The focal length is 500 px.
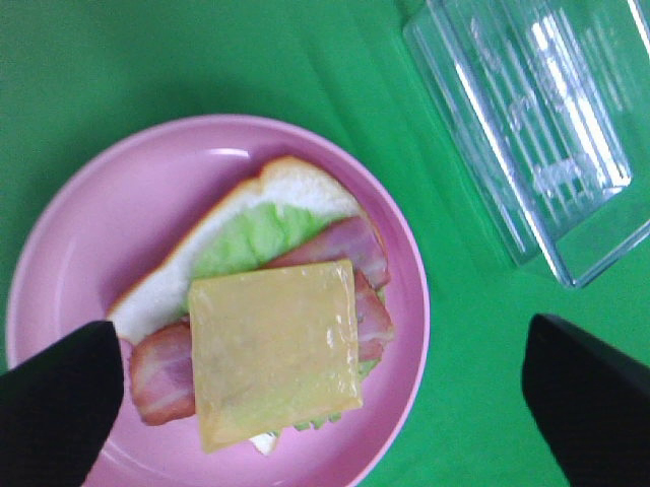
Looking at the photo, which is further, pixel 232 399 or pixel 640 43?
pixel 640 43

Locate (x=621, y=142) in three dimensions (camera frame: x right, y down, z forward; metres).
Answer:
(0.214, -0.057, 0.364)

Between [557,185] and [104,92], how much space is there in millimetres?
291

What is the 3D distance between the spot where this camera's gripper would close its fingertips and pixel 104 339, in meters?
0.049

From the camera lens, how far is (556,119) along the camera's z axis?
13.66 inches

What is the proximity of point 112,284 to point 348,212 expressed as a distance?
128 mm

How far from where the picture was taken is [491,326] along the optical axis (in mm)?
336

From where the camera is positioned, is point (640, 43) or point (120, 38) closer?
point (120, 38)

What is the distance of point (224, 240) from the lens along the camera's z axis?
0.824ft

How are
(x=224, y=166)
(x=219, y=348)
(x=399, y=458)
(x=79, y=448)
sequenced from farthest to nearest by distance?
1. (x=399, y=458)
2. (x=224, y=166)
3. (x=219, y=348)
4. (x=79, y=448)

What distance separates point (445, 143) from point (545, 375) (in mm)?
226

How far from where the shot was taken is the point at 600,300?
0.364 meters

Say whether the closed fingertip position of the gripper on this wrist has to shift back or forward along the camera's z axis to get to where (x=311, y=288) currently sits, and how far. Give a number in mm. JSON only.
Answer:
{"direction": "forward", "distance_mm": 136}

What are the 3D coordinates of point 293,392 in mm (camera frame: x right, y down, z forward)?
(-16, 88, 260)

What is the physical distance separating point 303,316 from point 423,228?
0.106 metres

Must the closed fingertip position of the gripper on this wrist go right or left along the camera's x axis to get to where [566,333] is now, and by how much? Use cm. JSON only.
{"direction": "right", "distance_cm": 5.1}

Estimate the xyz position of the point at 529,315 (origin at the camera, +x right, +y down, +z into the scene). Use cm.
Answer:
(14.1, 6.4, 34.5)

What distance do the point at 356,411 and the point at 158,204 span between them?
16.0 centimetres

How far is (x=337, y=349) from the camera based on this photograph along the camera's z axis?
267 millimetres

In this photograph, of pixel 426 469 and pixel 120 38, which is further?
pixel 426 469

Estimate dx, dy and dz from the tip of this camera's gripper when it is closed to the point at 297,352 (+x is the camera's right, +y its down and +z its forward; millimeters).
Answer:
(-13, 36, 137)

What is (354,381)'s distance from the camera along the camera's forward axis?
0.271 meters

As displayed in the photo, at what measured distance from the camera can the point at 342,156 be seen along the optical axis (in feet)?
0.867

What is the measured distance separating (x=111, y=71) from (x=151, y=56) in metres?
0.022

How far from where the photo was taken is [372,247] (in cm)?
27.4

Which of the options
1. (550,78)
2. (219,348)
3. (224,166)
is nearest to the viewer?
(219,348)

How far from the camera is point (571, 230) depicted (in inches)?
13.88
